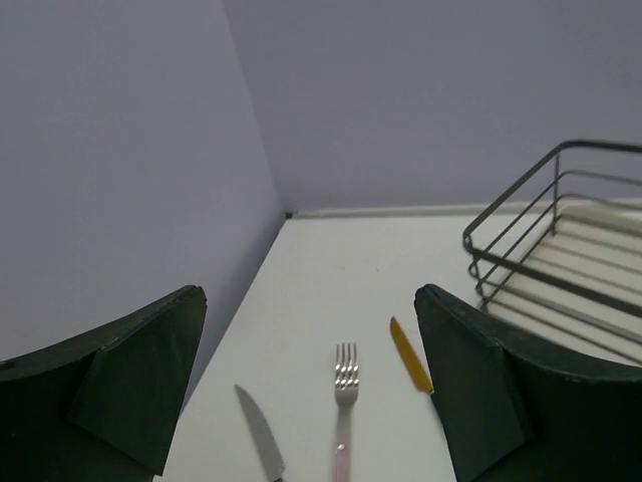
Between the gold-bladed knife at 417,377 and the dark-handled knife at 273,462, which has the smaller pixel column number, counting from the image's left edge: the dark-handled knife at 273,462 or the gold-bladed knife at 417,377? the dark-handled knife
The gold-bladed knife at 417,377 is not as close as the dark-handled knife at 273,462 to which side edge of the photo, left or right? left
